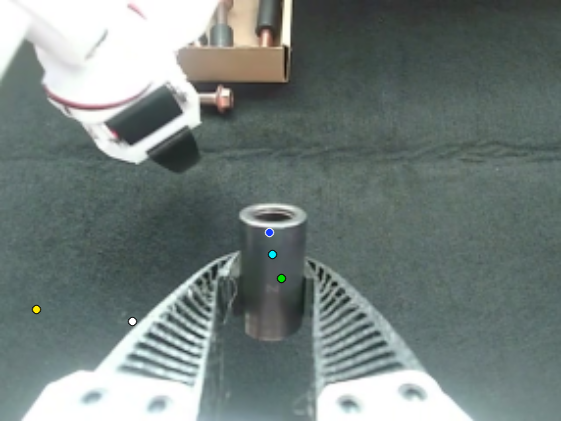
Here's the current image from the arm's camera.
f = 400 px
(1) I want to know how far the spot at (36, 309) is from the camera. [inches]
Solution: 10.4 inches
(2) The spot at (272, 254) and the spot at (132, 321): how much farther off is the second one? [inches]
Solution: 5.8 inches
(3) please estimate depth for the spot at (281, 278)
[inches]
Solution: 4.6 inches
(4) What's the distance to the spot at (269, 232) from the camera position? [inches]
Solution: 4.4 inches
